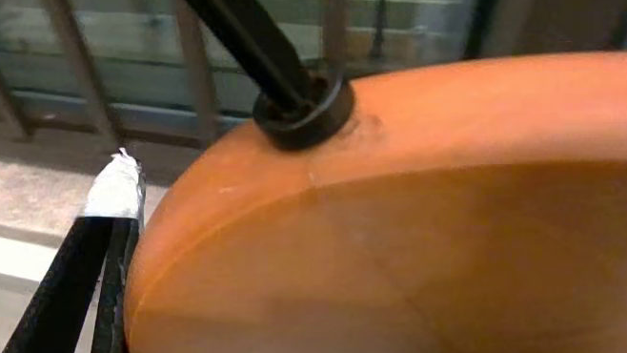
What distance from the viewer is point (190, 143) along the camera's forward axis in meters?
0.72

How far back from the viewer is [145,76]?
0.65 m

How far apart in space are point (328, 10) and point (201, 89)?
0.18 metres

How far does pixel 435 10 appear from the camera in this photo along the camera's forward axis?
0.54 meters

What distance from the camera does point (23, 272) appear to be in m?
0.90

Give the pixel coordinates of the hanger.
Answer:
[454,240]

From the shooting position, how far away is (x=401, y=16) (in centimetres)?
55.0

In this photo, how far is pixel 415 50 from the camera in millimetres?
578

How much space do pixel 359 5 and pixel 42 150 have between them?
1.467 ft

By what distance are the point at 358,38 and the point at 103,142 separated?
35.5 cm

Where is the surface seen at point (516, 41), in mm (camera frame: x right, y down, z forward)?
(151, -102, 502)

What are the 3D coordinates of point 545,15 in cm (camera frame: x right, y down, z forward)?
(16.6, -11.6, 48.6)

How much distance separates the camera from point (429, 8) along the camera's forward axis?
53.9 centimetres

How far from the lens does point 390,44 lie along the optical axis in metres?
0.57
